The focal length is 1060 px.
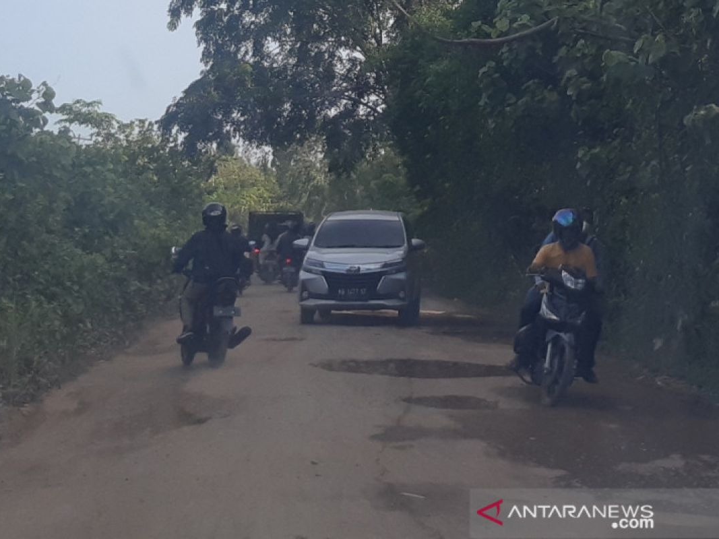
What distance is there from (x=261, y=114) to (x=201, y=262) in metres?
21.1

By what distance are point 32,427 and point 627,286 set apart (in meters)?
7.24

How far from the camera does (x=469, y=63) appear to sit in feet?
54.3

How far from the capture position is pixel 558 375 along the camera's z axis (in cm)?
957

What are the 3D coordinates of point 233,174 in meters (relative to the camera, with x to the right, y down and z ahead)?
(-7.96, -5.98, 66.98)

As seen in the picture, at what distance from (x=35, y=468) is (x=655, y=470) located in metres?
4.43

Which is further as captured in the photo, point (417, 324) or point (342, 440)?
point (417, 324)

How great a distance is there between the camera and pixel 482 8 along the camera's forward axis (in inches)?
691

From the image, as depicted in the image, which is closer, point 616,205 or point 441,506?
point 441,506

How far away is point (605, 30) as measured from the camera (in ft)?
36.9

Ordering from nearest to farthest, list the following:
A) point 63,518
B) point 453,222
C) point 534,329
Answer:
point 63,518 < point 534,329 < point 453,222

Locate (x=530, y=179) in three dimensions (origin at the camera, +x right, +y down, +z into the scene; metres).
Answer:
(2.85, -1.50, 17.69)

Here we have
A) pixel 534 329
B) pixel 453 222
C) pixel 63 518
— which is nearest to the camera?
pixel 63 518

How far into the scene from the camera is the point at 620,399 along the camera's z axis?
10.0m

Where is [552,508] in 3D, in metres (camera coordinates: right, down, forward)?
(1.17, 1.44, 6.41)

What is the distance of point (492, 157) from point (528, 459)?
37.3ft

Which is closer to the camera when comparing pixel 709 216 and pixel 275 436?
pixel 275 436

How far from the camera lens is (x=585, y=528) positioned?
6030 millimetres

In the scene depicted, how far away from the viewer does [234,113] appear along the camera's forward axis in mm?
33958

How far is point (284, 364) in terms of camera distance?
12093 millimetres

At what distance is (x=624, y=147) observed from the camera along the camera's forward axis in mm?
12379

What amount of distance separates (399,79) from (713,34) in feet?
49.8

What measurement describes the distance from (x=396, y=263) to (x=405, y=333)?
153cm
